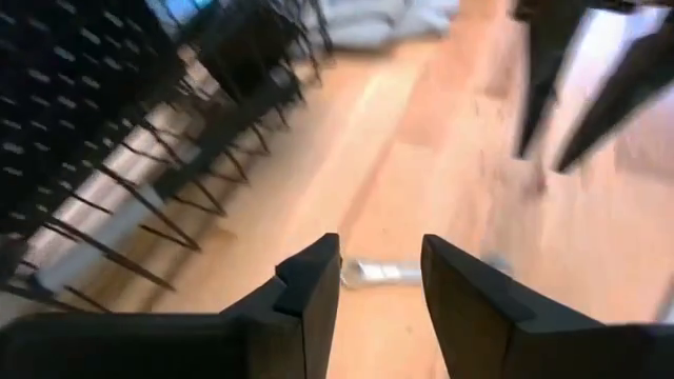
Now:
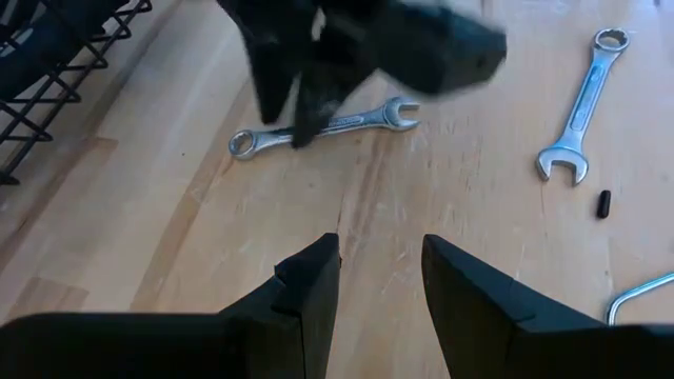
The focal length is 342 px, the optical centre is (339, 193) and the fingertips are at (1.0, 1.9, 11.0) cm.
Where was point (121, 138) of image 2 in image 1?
[240, 234]
